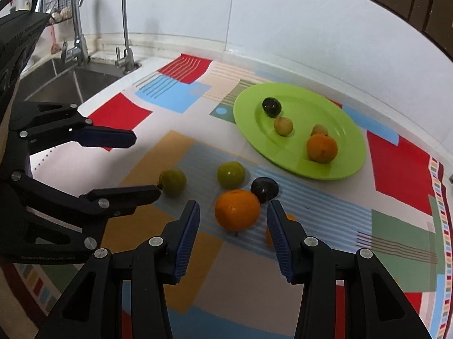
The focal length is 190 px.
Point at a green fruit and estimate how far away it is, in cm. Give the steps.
Pixel: (173, 181)
Edge pixels: (158, 180), (186, 185)
Apparent span = √((186 − 158)² + (185 − 180)²) = 28 px
Actual span ≈ 2.8 cm
Distance from the camera = focal length × actual span ÷ apparent span = 190 × 2.8 ÷ 28 = 19.0 cm
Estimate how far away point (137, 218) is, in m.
0.163
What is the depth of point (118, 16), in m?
0.393
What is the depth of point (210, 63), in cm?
38.3
